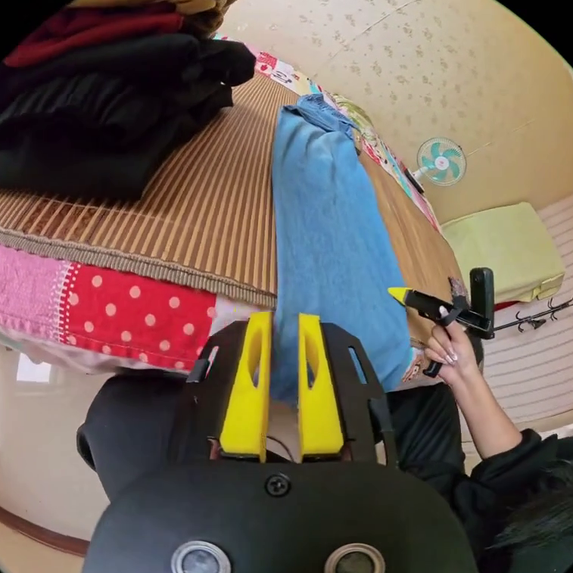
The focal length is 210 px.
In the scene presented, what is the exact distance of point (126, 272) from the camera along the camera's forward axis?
14.9cm

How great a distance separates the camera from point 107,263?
140 mm

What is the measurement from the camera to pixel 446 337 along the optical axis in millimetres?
305

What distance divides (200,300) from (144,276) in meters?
0.053

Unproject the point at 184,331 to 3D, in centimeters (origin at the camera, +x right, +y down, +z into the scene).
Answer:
(-8.9, 3.6, 17.0)

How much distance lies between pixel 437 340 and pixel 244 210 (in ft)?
1.216

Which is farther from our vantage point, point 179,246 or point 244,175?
point 244,175

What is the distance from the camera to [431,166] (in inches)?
50.10

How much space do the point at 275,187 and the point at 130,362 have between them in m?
0.270

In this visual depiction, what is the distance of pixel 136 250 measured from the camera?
0.155 meters

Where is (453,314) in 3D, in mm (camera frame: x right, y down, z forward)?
(272, 36, 283)

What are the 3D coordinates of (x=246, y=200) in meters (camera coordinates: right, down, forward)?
(-0.048, -0.105, 0.251)

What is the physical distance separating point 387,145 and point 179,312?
1.941 m

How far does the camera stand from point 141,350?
0.493 feet

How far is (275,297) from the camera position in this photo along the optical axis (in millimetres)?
217

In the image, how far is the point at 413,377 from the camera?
1.257 feet

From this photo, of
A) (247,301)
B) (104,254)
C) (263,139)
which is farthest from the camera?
(263,139)

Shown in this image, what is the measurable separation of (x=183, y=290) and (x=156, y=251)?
0.137ft

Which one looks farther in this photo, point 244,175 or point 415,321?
point 415,321

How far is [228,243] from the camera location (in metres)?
0.210

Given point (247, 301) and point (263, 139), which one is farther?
point (263, 139)

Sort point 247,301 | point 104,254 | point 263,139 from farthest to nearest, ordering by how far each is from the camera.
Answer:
point 263,139, point 247,301, point 104,254

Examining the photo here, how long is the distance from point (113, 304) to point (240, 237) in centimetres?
13.8
